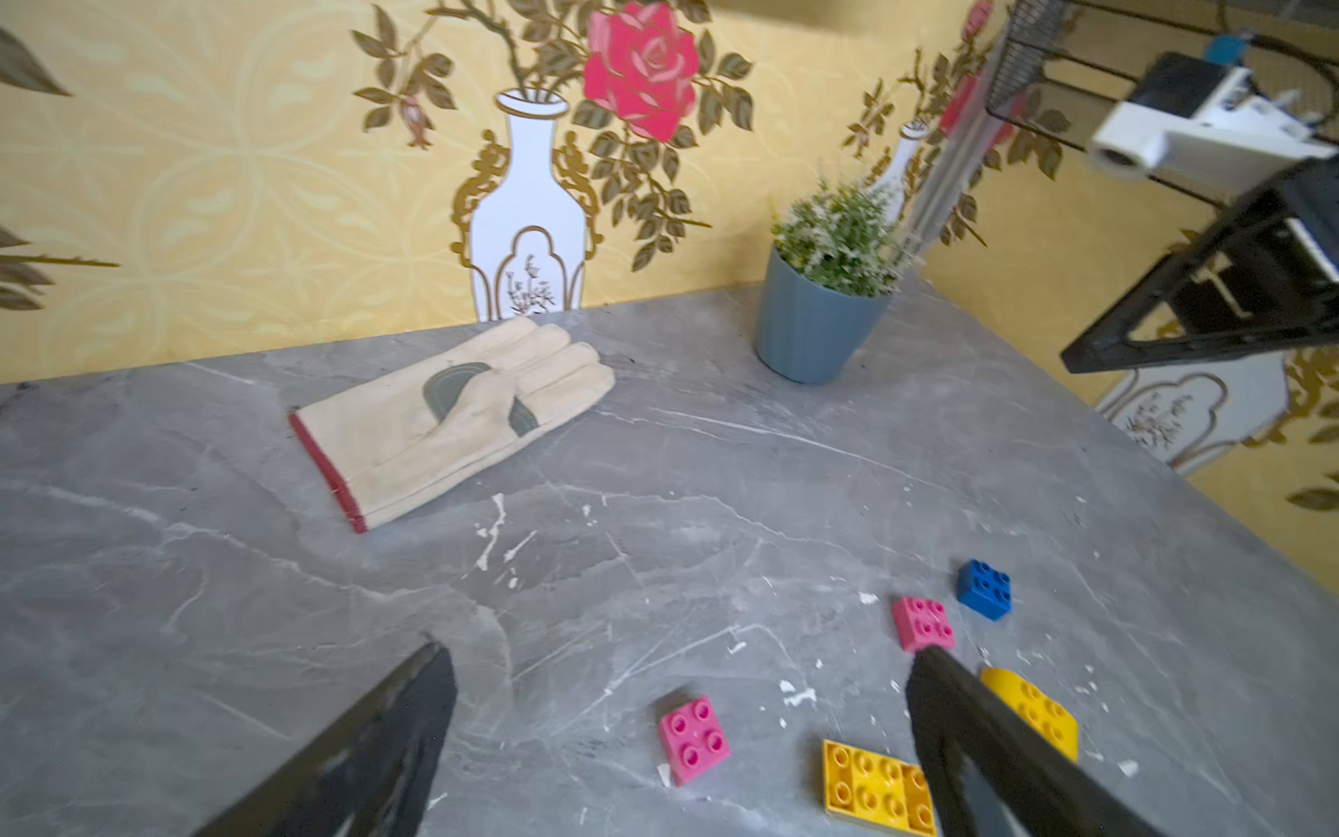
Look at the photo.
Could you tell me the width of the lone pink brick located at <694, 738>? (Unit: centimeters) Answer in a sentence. Width-wise, the lone pink brick located at <694, 738> comes in at 3.4 cm.
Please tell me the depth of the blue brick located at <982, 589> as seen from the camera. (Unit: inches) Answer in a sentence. In this image, the depth of the blue brick located at <982, 589> is roughly 14.6 in.
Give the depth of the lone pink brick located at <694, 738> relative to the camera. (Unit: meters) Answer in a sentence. The camera is separated from the lone pink brick located at <694, 738> by 0.268 m.
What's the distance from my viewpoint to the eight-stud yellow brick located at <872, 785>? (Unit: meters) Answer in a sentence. Seen from the camera, the eight-stud yellow brick located at <872, 785> lies at a depth of 0.271 m.
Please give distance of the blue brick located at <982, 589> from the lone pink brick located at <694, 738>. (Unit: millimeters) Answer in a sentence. The direct distance between the blue brick located at <982, 589> and the lone pink brick located at <694, 738> works out to 258 mm.
